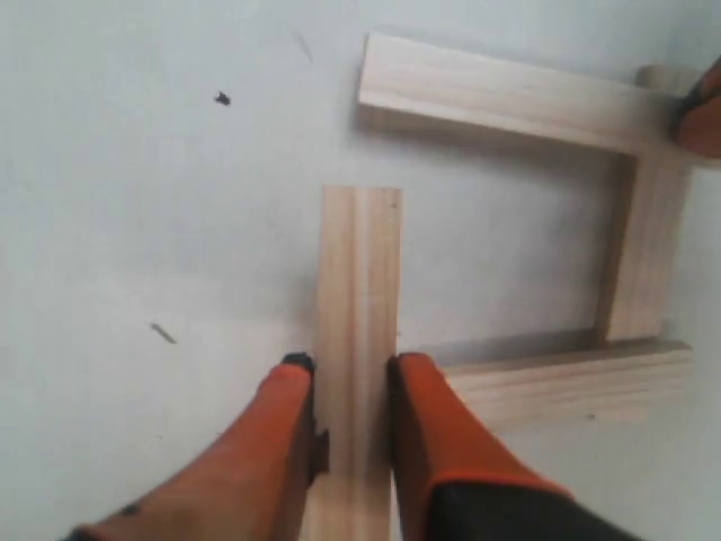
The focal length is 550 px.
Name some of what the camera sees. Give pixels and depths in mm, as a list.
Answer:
- table (136, 203): 155 mm

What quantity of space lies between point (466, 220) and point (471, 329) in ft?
0.115

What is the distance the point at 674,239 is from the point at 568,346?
4.6 centimetres

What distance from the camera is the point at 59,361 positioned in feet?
0.530

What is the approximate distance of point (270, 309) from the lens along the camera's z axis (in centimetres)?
16.5

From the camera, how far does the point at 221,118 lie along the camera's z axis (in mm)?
153

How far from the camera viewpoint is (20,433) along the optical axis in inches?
6.50

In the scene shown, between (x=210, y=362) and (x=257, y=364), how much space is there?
0.014 meters

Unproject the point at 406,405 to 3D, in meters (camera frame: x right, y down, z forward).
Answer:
(0.008, 0.026, 0.091)

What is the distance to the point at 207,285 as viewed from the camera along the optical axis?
0.531ft

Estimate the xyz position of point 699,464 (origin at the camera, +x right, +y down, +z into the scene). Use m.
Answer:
(0.119, 0.076, 0.196)

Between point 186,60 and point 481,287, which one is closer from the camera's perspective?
point 186,60

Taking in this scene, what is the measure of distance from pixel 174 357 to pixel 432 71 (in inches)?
4.31

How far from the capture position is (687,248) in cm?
17.9

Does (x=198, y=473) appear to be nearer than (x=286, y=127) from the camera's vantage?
Yes

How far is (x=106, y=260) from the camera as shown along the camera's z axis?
0.516ft

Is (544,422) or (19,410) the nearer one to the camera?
(19,410)

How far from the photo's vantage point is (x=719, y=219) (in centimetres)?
17.8
